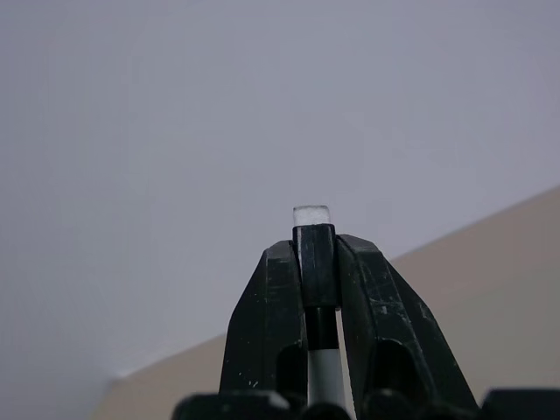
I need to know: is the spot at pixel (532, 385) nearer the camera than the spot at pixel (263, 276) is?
No.

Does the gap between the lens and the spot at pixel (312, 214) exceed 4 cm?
Yes.

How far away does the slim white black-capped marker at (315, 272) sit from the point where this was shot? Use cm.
8.9 cm.

